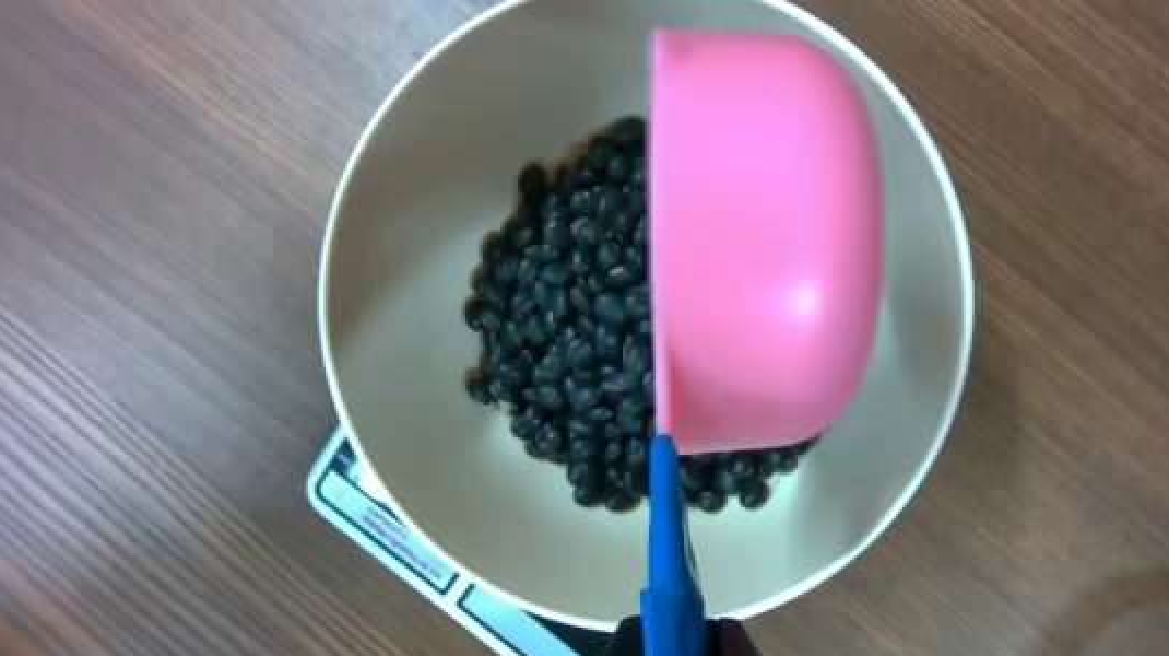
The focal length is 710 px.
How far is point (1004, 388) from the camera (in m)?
0.274
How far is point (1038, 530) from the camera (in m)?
0.278
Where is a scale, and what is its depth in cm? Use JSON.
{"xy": [553, 648], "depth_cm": 27.8}
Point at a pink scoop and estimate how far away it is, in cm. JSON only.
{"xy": [763, 143], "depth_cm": 11.4}
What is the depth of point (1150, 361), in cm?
27.0
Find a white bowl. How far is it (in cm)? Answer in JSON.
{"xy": [534, 75], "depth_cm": 20.1}
